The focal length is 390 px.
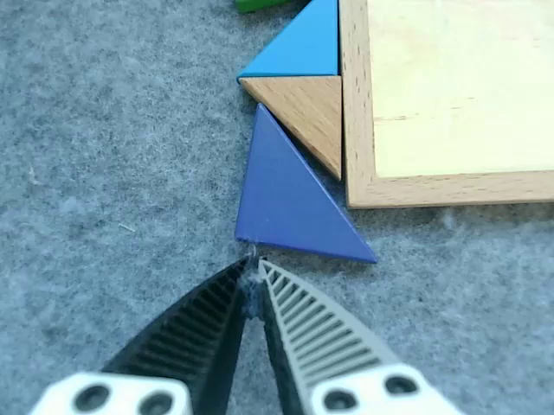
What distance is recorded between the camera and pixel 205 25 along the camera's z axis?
0.140 meters

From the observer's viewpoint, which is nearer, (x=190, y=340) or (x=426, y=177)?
(x=190, y=340)

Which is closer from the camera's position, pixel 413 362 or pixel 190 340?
pixel 190 340

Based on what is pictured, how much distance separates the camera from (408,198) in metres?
0.121

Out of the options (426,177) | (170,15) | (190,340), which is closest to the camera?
(190,340)

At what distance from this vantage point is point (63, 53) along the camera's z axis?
14.3cm

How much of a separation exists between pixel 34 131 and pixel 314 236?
107 millimetres

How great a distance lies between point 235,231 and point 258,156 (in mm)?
25

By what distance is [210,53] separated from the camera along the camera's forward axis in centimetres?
13.9

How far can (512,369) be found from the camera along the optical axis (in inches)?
4.80

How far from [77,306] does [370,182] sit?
10.7 centimetres

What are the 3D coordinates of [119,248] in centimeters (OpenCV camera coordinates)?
(-5.5, 1.4, 13.5)

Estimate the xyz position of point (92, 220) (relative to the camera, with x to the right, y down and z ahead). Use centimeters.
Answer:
(-6.5, 0.4, 13.7)

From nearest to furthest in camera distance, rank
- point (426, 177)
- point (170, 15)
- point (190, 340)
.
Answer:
point (190, 340) < point (426, 177) < point (170, 15)

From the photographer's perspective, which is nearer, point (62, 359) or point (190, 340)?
point (190, 340)

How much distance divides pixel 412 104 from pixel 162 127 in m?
0.086

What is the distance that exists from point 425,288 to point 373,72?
7.3cm

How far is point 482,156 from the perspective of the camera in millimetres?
127

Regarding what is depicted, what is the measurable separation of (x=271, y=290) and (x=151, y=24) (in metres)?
0.105

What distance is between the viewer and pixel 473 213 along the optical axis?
12.7 centimetres

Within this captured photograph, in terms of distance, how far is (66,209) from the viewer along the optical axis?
0.138 meters

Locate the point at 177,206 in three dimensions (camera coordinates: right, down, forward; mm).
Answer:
(-34, -1, 136)

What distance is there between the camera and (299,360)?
3.27 inches
